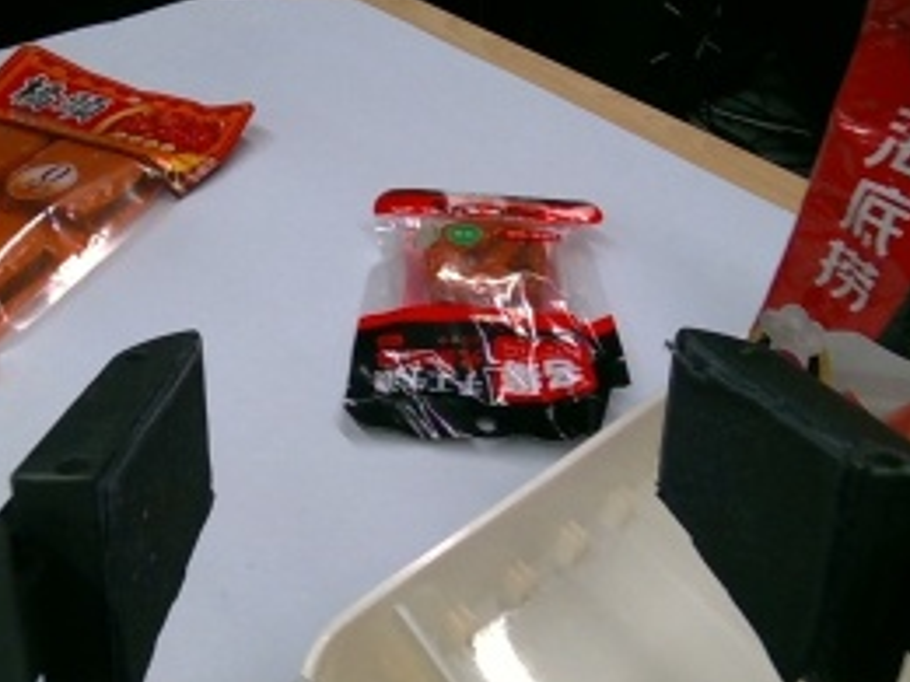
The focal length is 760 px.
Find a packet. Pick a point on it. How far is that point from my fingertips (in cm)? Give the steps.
Where the fingertips would meet: at (430, 373), depth ≈ 11.2 cm
Packet: at (488, 354), depth ≈ 32.7 cm
Ahead = object depth - fingertip depth = 32.7 - 11.2 = 21.5 cm
Right of the fingertips ≈ 4.2 cm
Down from the fingertips ≈ 0.5 cm
Straight-line distance = √(ahead² + right² + down²) = √(21.5² + 4.2² + 0.5²) = 21.9 cm
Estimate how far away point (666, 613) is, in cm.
25.2
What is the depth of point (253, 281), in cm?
37.7
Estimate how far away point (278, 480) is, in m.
0.29
